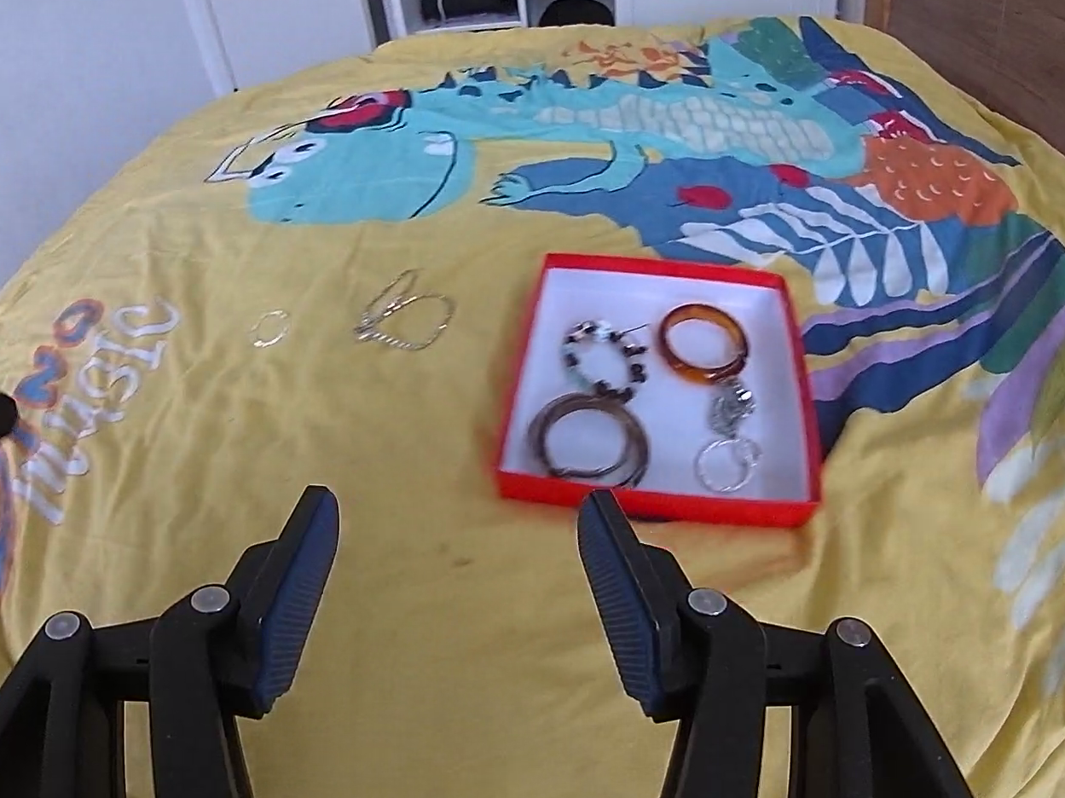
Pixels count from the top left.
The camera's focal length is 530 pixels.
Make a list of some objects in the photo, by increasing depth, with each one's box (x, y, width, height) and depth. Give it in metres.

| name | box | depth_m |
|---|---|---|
| red and white box | [495, 253, 325, 274] | 0.285 |
| silver ring | [694, 438, 67, 56] | 0.314 |
| amber bracelet | [528, 393, 123, 95] | 0.331 |
| brown bangle | [658, 304, 91, 81] | 0.354 |
| black and white beaded bracelet | [562, 321, 86, 82] | 0.400 |

